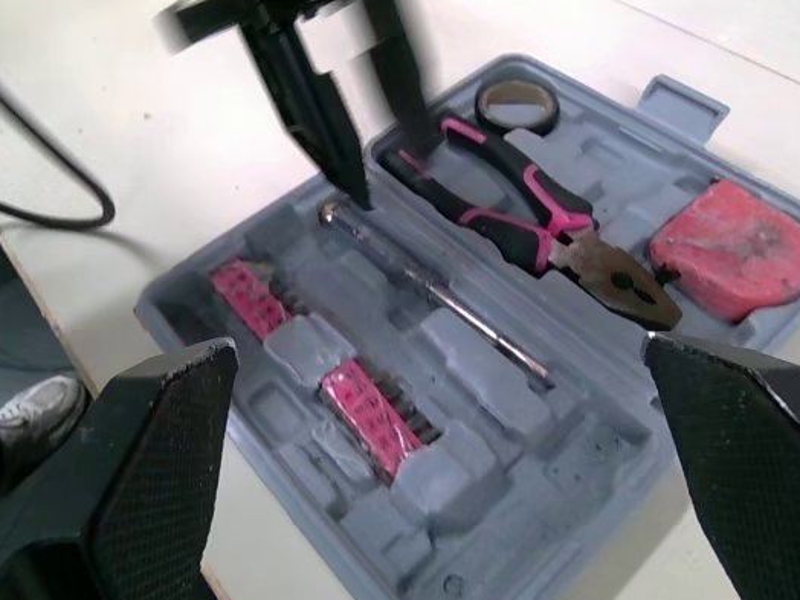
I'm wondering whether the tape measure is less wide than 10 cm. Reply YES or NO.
YES

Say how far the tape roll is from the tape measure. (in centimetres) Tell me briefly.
Close to 14.6 cm.

